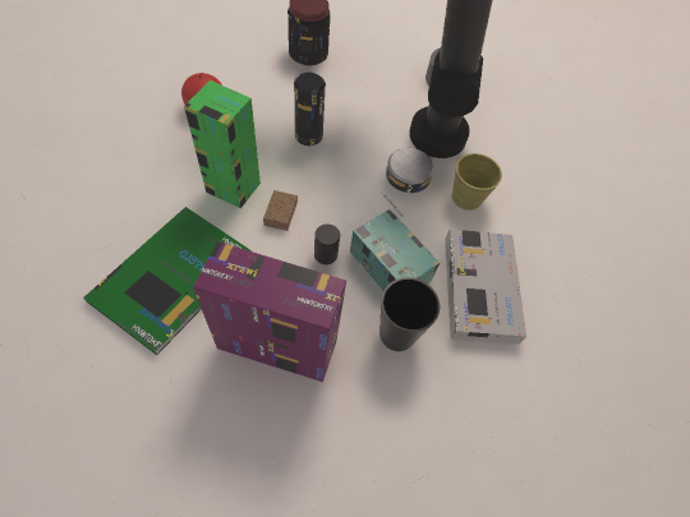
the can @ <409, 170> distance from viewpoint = 35.6 in.
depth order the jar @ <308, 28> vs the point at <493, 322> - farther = The jar @ <308, 28>.
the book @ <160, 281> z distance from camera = 30.9 in.
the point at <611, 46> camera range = 47.0 in.
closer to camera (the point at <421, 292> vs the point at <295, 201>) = The point at <421, 292>.
